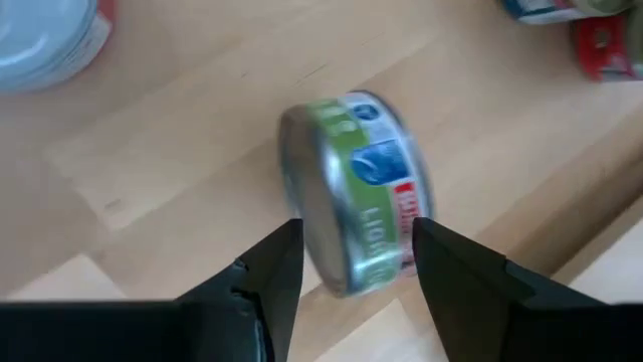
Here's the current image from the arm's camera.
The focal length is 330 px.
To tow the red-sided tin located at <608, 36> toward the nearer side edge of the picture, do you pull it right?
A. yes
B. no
A
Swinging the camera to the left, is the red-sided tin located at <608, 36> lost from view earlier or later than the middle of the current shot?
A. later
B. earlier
B
